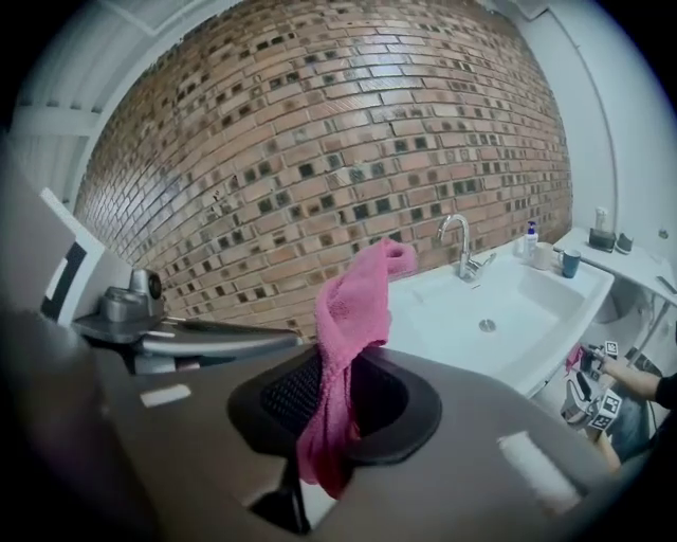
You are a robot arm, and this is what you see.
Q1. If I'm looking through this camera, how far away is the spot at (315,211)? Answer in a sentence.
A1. The spot at (315,211) sits about 500 mm away.

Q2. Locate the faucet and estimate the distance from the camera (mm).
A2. (464,257), 495 mm

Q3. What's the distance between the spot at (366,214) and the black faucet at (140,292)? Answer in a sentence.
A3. I'd need a view that shows the black faucet, and this one doesn't.

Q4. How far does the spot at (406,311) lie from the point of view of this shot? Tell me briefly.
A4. 494 mm.

